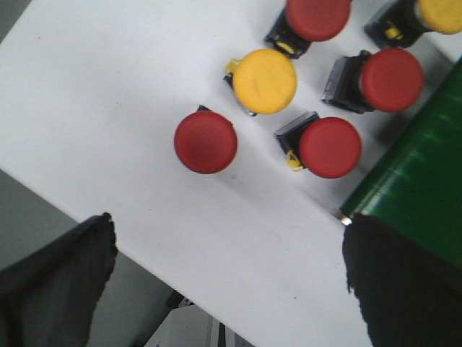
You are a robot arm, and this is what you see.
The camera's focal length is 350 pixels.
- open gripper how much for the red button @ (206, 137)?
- Around 0.037 m
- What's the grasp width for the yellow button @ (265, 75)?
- Around 0.037 m
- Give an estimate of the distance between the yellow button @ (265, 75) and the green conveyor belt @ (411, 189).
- Around 0.120 m
